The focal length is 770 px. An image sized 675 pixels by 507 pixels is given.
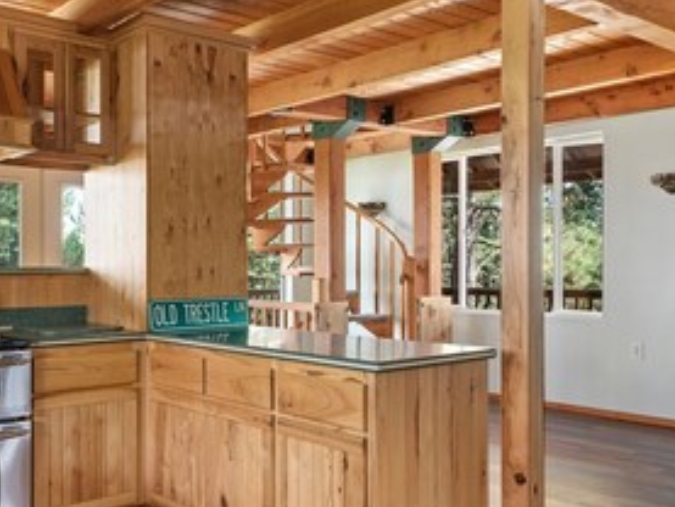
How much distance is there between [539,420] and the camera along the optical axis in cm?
314

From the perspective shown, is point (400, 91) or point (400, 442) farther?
point (400, 91)

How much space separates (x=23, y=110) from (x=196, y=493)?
6.02 feet

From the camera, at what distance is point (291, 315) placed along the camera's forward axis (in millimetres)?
5973

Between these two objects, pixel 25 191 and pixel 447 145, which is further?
pixel 447 145

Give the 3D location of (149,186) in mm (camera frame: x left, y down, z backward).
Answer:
(906, -321, -3589)

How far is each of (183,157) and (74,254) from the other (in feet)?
5.41

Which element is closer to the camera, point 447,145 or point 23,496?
point 23,496

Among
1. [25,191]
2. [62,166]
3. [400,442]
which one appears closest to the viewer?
[400,442]

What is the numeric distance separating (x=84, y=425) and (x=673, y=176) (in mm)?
4632

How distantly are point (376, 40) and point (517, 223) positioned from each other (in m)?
2.08

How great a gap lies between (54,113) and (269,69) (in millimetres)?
2105

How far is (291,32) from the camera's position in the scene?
4.23 metres

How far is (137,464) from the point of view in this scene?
11.3 feet

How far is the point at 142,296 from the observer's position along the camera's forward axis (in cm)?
356

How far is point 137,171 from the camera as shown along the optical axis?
363 cm

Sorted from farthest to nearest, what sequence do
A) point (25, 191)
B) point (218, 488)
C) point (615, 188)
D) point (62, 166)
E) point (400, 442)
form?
point (615, 188) > point (25, 191) > point (62, 166) > point (218, 488) > point (400, 442)

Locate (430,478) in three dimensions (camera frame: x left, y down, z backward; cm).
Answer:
(-30, 78, -276)

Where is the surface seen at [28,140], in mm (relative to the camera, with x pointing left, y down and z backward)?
(1366, -502, -3214)

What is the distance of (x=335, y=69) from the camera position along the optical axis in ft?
17.2

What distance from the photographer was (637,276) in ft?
20.7

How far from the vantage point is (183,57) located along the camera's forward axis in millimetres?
3743

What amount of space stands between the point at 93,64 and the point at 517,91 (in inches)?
79.1
